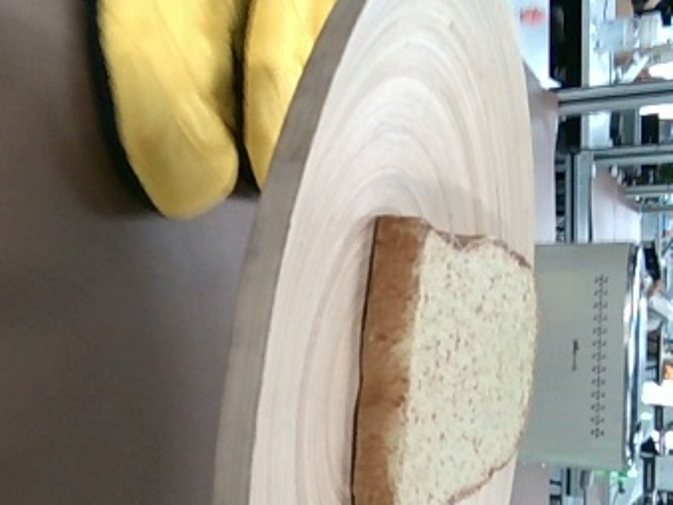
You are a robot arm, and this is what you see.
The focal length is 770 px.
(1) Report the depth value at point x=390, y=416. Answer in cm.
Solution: 23.7 centimeters
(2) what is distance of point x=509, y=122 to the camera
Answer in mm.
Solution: 319 millimeters
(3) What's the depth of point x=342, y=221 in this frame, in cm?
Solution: 22.6 centimeters
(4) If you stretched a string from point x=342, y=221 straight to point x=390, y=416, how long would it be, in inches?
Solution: 2.5 inches
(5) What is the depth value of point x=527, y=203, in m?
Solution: 0.355 meters
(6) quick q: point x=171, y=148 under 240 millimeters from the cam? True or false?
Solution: false
